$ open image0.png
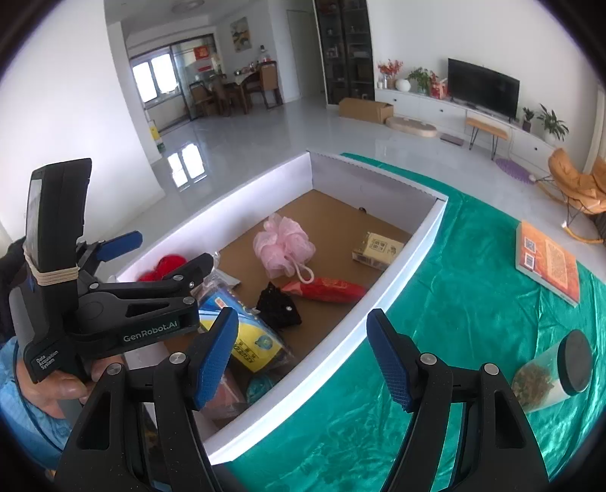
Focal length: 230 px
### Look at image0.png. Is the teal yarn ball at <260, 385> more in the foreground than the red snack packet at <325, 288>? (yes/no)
yes

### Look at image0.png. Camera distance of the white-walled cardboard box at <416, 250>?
23.9 centimetres

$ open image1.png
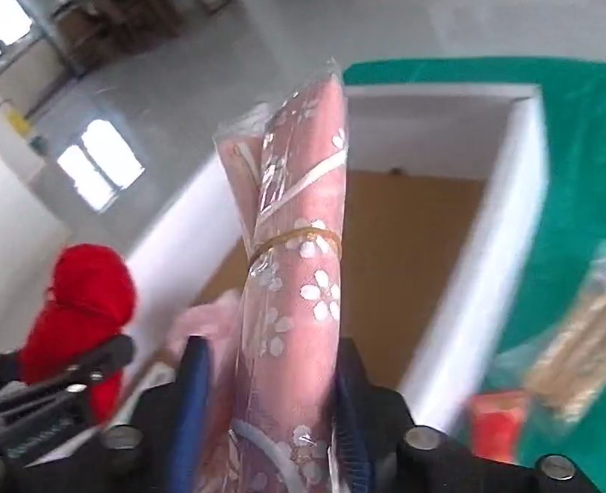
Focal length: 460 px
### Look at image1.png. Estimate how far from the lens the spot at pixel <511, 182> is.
28.0 centimetres

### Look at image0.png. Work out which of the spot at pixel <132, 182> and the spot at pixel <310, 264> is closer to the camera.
the spot at pixel <310, 264>

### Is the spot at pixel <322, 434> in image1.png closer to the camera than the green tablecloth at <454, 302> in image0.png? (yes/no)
yes

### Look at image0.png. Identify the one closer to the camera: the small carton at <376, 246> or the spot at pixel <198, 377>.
the spot at pixel <198, 377>

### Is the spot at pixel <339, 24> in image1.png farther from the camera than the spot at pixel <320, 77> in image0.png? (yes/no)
no

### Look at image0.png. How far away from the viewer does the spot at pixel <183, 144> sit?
298.7 centimetres

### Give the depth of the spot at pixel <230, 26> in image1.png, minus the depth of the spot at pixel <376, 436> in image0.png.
301.6 centimetres

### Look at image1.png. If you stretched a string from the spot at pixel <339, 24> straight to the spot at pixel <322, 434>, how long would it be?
255.6 centimetres

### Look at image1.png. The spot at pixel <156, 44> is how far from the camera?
393.1 centimetres

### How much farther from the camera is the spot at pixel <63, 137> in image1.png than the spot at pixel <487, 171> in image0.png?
188.9 centimetres

